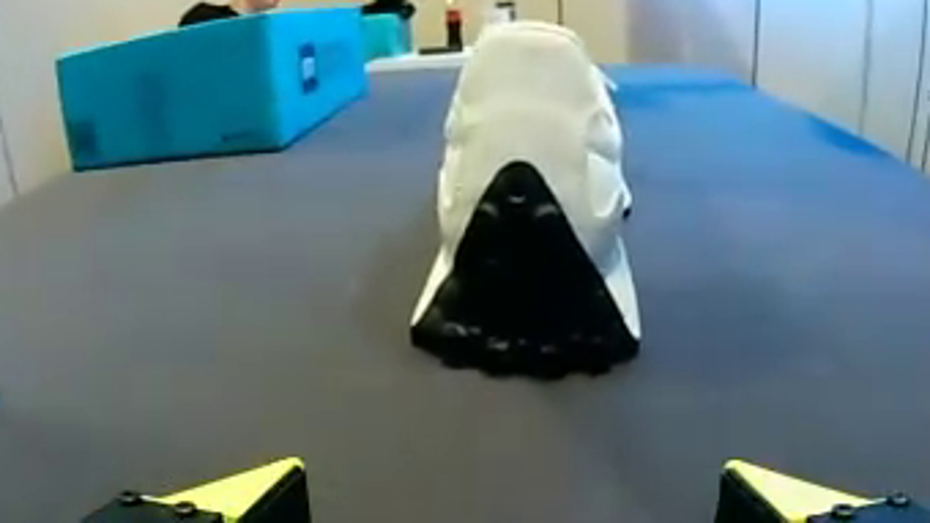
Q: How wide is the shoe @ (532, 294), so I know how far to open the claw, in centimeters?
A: Approximately 7 cm
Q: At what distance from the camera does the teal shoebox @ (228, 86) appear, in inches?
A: Approximately 20 in
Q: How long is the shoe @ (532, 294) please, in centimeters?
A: Approximately 13 cm
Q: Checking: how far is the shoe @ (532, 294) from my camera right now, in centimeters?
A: Approximately 20 cm
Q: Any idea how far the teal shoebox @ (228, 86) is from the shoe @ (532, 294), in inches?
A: Approximately 18 in
